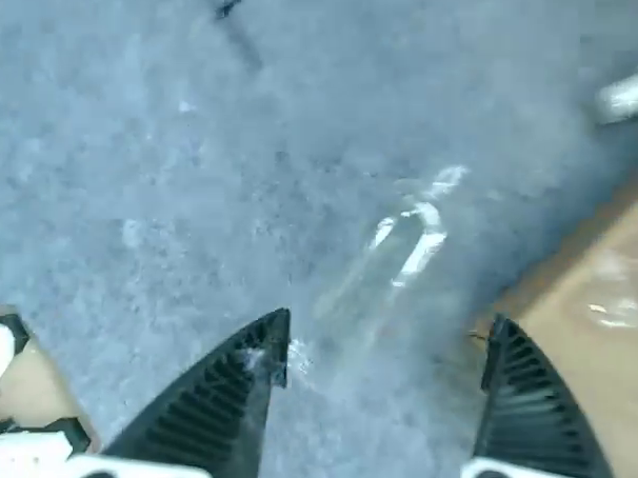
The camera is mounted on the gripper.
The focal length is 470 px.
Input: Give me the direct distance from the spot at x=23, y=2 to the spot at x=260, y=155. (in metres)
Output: I get 0.137m.
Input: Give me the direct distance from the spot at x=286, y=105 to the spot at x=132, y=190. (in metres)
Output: I get 0.082m.
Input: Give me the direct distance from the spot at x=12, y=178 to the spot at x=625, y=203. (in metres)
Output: I get 0.273m.
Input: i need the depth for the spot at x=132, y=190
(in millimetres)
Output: I'd say 223mm.
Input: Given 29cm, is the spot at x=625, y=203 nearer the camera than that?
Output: yes
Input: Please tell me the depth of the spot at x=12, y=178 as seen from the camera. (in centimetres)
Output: Around 22.4cm.
